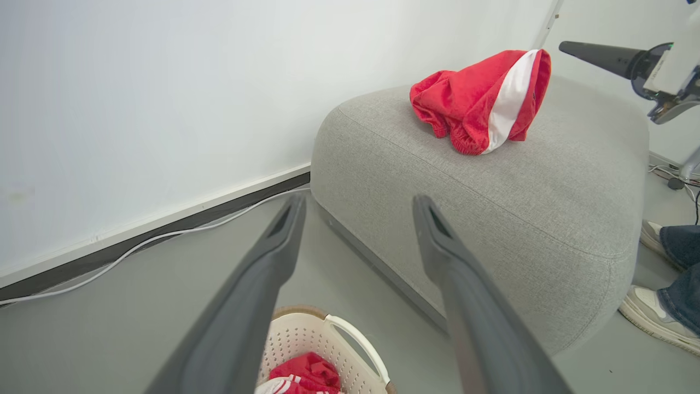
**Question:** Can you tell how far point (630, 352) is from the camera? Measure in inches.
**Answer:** 19.5 in.

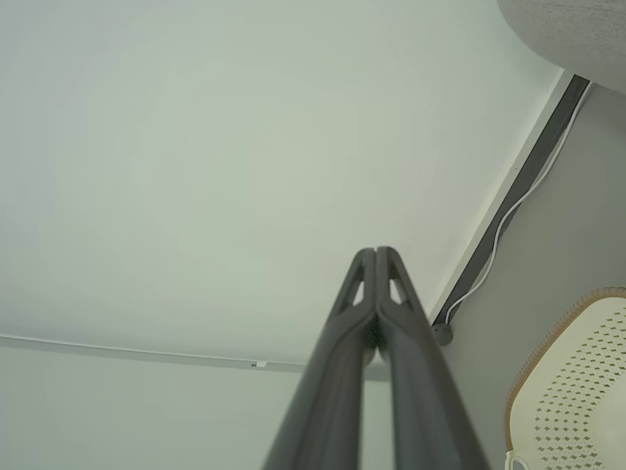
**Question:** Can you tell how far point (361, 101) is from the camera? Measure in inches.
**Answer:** 22.1 in.

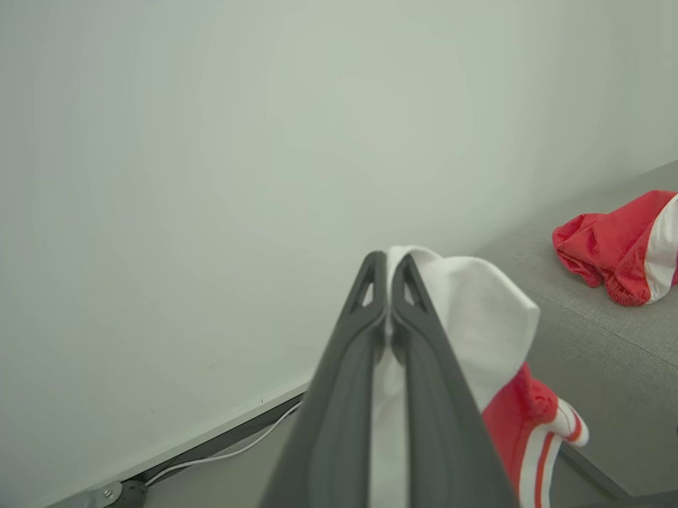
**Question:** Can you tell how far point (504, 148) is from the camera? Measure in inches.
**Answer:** 28.6 in.

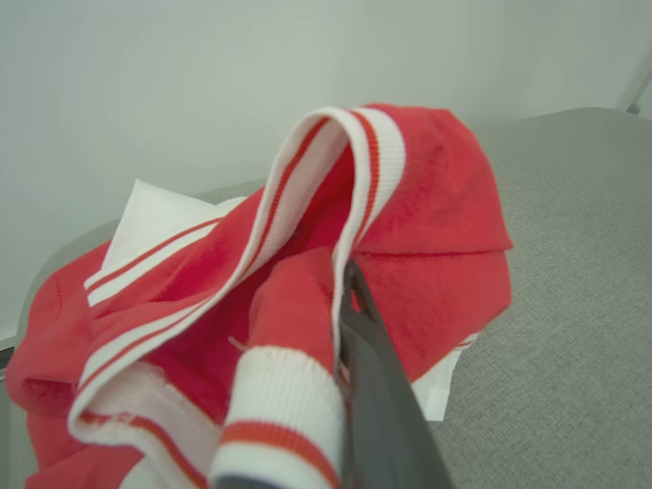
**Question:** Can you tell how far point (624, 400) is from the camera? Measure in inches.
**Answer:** 7.8 in.

